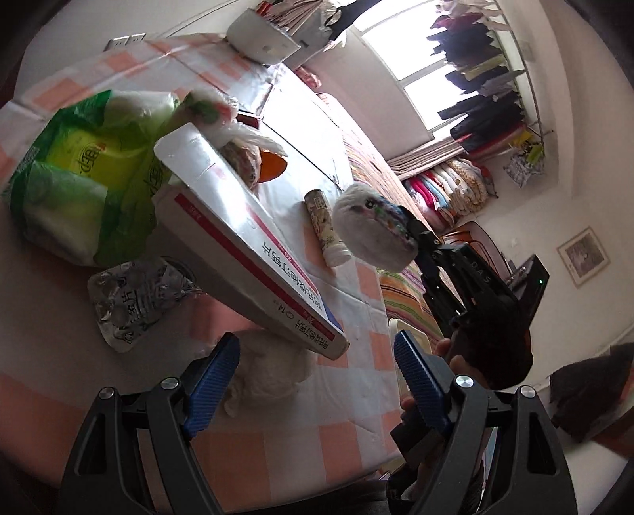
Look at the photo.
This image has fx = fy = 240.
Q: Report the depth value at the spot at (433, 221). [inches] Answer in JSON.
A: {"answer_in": 102.8}
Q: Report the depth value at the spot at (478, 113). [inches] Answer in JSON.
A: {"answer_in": 68.7}
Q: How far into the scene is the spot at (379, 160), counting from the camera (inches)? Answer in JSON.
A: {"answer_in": 45.9}
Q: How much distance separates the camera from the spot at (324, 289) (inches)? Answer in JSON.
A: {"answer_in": 10.8}
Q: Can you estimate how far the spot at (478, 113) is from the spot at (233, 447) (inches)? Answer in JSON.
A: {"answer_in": 116.9}
